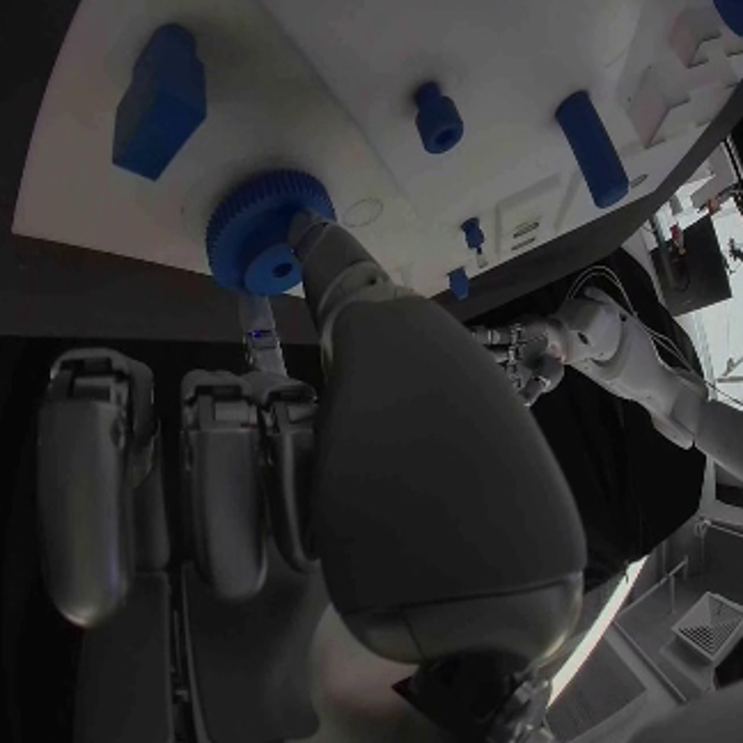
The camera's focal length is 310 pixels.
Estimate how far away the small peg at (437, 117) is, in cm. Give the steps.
Physical size ≈ 1.7 cm
Edges: (426, 84), (448, 149)
Size in the image = √((448 − 426)² + (149 − 84)²) = 69 px
Distance = focal length × physical size / size in the image = 310 × 1.7 / 69 = 7.6 cm
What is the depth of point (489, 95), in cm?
8.5
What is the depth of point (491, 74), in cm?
7.7
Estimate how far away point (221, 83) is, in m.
0.073
